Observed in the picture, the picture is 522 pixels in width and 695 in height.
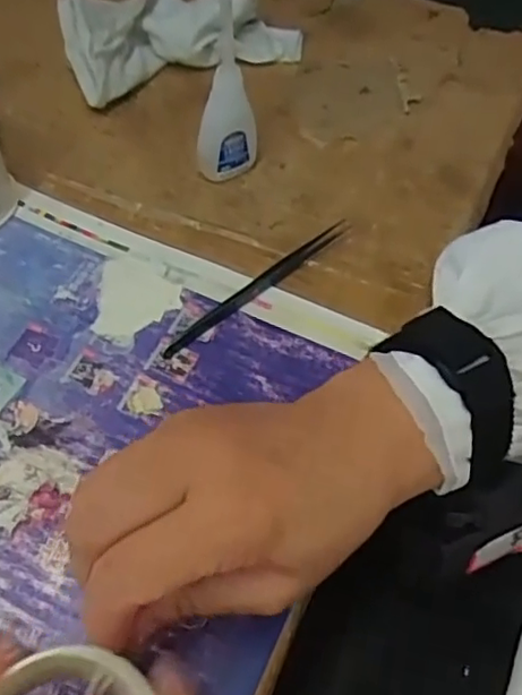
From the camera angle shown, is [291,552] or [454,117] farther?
[454,117]

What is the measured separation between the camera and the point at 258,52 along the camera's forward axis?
46.0 centimetres

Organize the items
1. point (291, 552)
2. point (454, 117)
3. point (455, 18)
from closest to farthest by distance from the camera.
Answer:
point (291, 552) < point (454, 117) < point (455, 18)

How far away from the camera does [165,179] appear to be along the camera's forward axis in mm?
396

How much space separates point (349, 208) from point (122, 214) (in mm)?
128

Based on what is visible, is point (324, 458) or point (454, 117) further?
point (454, 117)

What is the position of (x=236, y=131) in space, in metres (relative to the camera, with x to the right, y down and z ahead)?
(-0.014, -0.118, 0.377)

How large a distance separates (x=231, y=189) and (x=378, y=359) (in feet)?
0.535

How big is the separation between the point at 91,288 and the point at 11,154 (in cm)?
11.1

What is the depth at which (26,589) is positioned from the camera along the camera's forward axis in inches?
10.40

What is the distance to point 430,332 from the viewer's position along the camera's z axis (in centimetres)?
27.7

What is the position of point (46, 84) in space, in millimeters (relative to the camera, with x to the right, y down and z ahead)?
(-139, -170, 438)

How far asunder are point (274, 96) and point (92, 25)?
0.122 meters

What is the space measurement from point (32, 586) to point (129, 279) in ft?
0.522

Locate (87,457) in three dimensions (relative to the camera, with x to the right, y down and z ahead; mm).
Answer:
(-77, 49, 297)

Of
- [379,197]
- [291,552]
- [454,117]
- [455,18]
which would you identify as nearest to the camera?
[291,552]

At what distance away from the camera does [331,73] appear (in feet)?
1.516

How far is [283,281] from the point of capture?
1.168 feet

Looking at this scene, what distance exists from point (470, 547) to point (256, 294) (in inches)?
6.11

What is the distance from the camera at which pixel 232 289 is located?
0.353 meters

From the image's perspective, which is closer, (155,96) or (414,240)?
(414,240)

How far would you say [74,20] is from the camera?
0.418m

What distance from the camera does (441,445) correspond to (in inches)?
10.08
